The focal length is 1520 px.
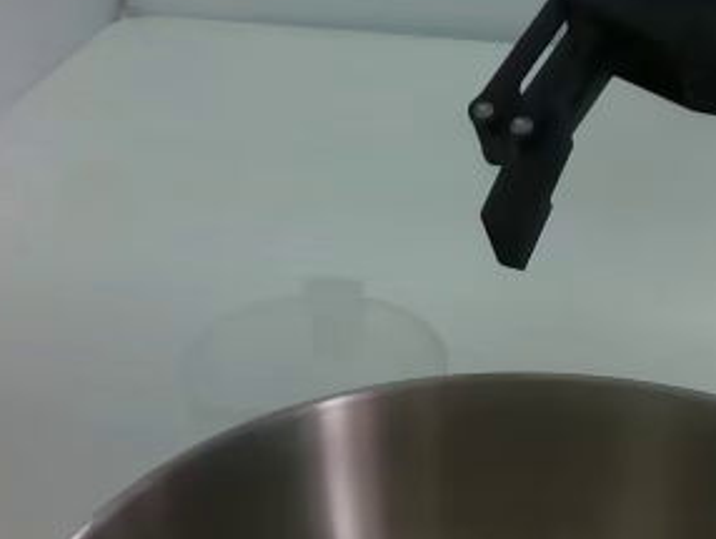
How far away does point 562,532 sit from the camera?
14.20 inches

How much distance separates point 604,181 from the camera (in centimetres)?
67.0

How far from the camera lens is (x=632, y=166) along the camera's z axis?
0.683 m

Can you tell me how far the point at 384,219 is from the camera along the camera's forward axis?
2.110ft

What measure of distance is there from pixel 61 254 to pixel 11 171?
9.0 cm

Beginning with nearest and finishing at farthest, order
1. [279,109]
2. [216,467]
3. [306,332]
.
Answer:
1. [216,467]
2. [306,332]
3. [279,109]

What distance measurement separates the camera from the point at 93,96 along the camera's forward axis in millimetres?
770

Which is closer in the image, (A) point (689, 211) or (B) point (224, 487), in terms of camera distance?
(B) point (224, 487)

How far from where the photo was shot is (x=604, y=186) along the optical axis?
66.6 centimetres

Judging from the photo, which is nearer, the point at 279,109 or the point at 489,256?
the point at 489,256

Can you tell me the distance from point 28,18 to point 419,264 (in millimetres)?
279

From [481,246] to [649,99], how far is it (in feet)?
0.570

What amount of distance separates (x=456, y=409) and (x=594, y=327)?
22.1 cm

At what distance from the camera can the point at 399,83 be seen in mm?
774

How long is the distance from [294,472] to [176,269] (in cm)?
27.2

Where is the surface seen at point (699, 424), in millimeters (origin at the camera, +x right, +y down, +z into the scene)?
(78, 35, 350)

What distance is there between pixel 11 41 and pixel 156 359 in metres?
0.271

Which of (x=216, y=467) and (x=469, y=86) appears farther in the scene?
(x=469, y=86)

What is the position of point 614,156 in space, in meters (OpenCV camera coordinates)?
(0.116, -0.051, 0.693)

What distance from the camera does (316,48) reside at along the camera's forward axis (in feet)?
2.684

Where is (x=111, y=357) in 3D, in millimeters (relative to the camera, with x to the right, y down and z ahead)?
(-89, 32, 551)

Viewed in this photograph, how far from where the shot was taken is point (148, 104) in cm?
75.8

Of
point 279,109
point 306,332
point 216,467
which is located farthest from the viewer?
point 279,109
